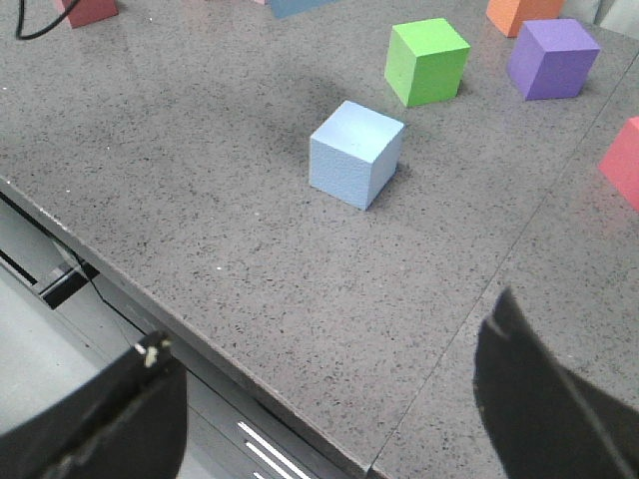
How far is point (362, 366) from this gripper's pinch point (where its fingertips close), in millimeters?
242

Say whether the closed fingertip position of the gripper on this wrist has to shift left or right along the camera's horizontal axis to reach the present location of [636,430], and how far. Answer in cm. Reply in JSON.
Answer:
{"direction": "right", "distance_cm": 4.3}

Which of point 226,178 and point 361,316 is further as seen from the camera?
point 226,178

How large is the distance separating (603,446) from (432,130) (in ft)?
1.53

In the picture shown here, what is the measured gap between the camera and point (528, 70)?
0.53 metres

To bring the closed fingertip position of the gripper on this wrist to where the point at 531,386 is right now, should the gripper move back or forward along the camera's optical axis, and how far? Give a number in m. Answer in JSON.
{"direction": "back", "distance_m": 0.029}

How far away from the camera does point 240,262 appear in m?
0.40

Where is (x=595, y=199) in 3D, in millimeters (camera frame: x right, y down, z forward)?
(256, -26, 455)

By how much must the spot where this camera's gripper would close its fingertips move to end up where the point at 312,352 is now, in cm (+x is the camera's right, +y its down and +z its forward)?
(-0.6, 5.7, 23.6)

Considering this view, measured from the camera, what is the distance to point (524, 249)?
1.362ft

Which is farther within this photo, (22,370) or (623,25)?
(22,370)

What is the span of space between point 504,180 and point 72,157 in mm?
408

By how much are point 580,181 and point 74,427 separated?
0.49m

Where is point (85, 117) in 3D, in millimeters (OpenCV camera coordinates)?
(-235, -112, 503)

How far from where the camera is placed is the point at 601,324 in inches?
14.71

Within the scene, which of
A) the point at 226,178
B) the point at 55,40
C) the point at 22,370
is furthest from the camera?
the point at 22,370

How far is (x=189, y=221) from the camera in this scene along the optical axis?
0.42m

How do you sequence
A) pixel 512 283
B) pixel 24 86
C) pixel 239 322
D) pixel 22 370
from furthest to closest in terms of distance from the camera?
pixel 22 370 > pixel 24 86 > pixel 512 283 > pixel 239 322

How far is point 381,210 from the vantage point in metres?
0.44

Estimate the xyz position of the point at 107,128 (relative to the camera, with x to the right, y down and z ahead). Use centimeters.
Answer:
(-20.9, -9.9, 49.3)

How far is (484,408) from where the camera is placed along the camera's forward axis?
109mm

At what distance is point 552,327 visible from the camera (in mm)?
371

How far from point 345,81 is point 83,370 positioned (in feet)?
3.44

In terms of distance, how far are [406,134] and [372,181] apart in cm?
11.5

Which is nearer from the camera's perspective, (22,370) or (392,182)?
(392,182)

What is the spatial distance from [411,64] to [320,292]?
0.849ft

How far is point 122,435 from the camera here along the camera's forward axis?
0.09 m
